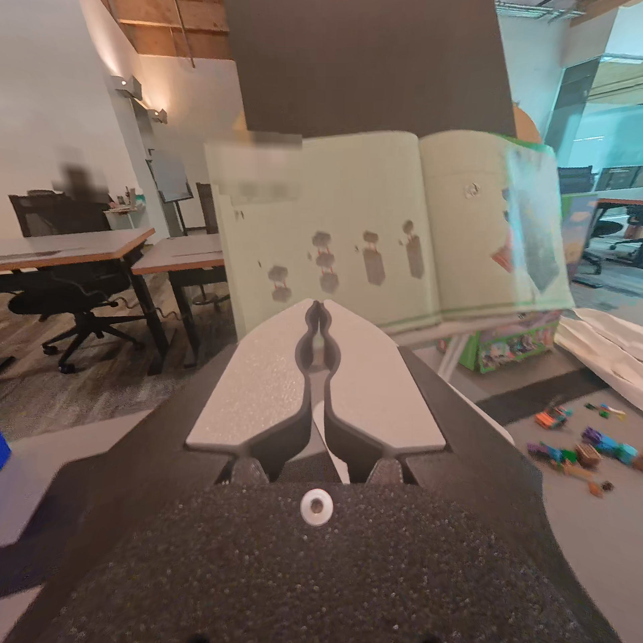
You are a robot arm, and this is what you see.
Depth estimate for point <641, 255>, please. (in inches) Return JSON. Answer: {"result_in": 112.8}
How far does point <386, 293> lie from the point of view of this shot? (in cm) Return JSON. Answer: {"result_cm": 23.6}
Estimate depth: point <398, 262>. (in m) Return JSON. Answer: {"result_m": 0.239}
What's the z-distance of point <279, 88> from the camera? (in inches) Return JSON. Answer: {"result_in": 9.1}
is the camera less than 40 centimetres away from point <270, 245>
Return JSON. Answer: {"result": true}
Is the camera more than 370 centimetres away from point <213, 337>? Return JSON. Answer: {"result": false}
